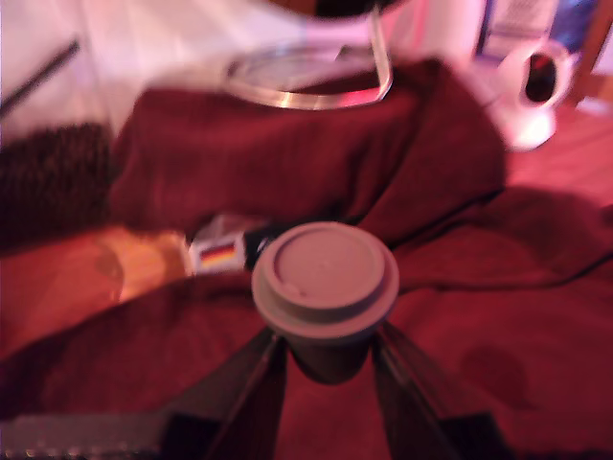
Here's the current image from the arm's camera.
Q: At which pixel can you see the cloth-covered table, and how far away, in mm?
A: 535,326, 312 millimeters
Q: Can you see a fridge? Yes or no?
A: No.
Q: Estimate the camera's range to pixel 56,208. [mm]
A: 390 millimeters.
